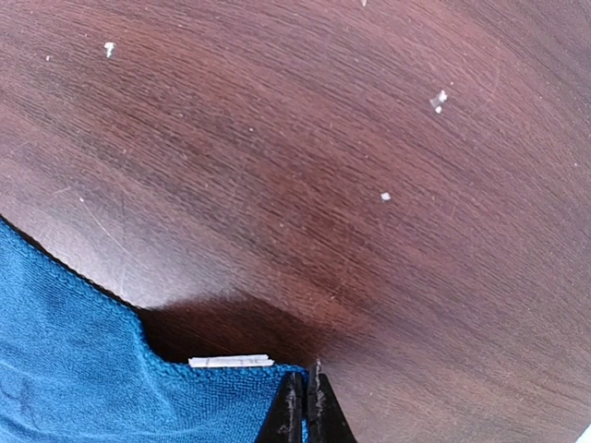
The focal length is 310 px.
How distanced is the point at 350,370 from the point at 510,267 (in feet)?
0.226

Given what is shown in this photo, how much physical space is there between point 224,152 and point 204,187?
1.2 cm

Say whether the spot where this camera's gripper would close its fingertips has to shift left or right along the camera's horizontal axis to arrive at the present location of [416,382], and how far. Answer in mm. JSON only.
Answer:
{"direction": "right", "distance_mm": 43}

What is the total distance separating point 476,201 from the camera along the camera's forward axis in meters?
0.092

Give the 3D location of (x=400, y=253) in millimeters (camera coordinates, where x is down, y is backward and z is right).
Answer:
(11, -95, 31)

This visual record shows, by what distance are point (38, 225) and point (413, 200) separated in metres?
0.138

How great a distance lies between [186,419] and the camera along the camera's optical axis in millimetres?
99

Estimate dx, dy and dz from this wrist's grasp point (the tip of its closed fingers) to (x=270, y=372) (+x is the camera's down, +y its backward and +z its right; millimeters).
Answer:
(-4, -3, -12)

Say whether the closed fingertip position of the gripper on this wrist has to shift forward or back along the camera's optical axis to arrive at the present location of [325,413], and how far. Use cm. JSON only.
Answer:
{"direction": "back", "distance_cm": 2.6}

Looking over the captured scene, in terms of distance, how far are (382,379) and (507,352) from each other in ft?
0.180

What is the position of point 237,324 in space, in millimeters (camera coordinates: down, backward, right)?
(35, -99, -21)

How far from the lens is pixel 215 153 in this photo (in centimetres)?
9.0

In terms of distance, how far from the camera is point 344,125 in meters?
0.088

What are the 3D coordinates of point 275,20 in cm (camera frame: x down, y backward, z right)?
(-6.1, -8.3, -0.7)

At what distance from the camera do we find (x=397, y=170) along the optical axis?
0.090 meters

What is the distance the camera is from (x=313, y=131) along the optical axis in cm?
8.9

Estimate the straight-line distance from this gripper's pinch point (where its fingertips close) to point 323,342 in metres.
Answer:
0.016

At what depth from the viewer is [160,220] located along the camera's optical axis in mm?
93

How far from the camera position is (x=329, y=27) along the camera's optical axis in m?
0.083

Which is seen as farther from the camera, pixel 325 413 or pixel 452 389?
pixel 452 389

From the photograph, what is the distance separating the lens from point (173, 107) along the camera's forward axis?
0.287ft

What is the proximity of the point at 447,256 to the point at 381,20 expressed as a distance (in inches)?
3.10

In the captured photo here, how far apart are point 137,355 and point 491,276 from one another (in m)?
0.131
